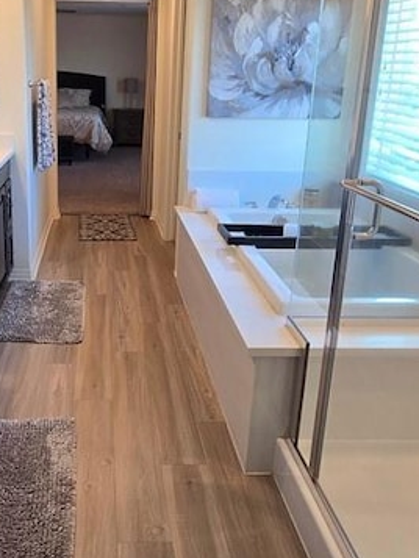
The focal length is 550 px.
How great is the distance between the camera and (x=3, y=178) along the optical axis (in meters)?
3.19

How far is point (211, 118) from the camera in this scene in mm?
3754

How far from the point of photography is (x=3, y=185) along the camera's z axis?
10.5 ft

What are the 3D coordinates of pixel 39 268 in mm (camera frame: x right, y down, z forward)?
(-1292, -102, 3934)

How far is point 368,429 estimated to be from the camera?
216 centimetres

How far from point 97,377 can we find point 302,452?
104 centimetres

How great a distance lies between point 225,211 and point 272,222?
376 mm

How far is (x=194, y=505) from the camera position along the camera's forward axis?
1981mm

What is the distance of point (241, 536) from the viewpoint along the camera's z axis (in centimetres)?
189

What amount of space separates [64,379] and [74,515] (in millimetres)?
840

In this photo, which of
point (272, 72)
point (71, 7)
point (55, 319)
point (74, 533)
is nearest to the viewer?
point (74, 533)

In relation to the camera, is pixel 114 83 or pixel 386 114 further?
pixel 114 83

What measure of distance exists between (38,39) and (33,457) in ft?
10.4

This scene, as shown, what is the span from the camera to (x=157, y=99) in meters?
4.91

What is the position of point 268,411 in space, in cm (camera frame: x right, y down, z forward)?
(19, 46, 211)

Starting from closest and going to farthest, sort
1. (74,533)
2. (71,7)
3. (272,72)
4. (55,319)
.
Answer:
(74,533)
(55,319)
(272,72)
(71,7)

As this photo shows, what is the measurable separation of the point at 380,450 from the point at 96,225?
348cm

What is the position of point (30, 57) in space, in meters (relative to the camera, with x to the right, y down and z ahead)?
(-1.25, -1.55, 3.47)

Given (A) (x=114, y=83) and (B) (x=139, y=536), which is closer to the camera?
(B) (x=139, y=536)

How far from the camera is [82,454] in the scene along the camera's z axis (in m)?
2.14

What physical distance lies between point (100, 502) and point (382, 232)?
1529mm

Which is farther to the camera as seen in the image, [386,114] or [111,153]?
[111,153]

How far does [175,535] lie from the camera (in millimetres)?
1856
